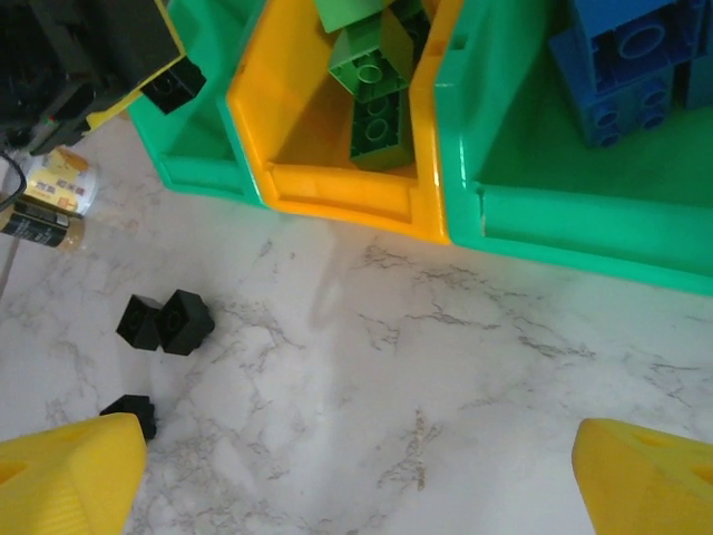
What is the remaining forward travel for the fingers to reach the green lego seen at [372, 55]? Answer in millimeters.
around 175 mm
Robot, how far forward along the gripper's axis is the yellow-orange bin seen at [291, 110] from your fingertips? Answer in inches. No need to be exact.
around 8 in
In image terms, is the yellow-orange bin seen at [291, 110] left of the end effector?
yes
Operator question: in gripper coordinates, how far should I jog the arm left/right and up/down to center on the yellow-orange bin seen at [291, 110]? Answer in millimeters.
40 mm to the left, then 50 mm up
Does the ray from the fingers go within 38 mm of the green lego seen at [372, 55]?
no
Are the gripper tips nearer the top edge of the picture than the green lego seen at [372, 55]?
no
